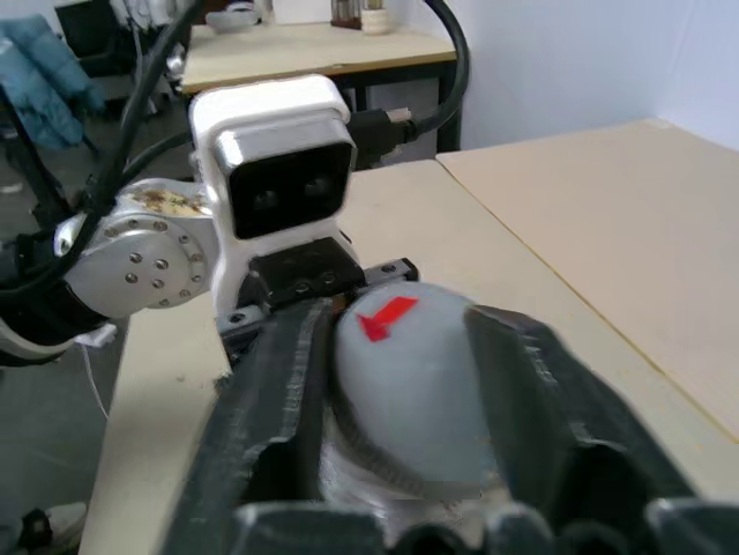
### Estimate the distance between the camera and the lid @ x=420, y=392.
9.2 cm.

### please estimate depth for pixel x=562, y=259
45.4 cm.

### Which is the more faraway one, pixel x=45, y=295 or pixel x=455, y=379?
Pixel x=45, y=295.

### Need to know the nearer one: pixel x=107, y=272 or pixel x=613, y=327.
Pixel x=107, y=272.

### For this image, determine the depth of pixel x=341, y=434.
9.8 cm.

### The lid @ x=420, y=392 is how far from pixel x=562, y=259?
41.1 cm.

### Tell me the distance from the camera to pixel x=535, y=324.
7.7 cm.

